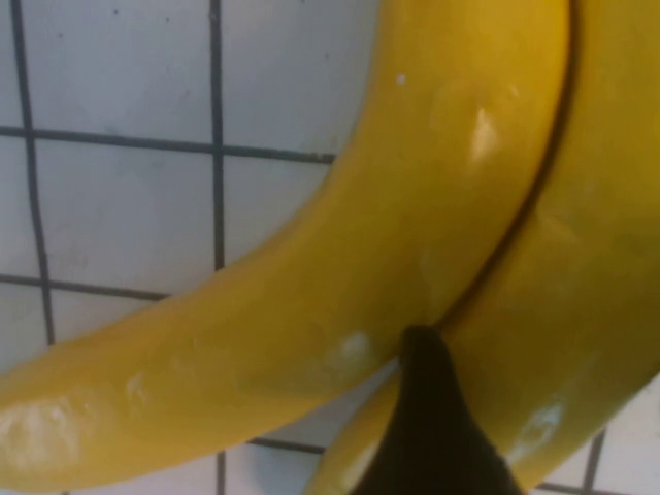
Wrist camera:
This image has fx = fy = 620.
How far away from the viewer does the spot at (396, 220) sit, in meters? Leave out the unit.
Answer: 0.112
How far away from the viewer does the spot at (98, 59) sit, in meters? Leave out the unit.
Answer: 0.153
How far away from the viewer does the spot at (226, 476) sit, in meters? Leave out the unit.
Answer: 0.182
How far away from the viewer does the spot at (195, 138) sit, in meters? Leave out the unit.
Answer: 0.155
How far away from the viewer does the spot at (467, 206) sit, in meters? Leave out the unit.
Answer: 0.110
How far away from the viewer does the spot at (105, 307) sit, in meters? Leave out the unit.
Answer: 0.174
